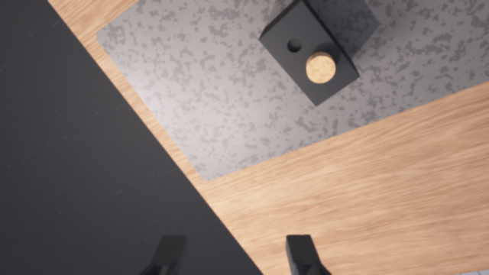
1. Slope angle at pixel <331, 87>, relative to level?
0°
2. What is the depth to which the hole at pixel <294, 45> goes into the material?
0.5 cm
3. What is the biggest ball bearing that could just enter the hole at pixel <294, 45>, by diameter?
1.2 cm
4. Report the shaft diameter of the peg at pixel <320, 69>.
2.2 cm
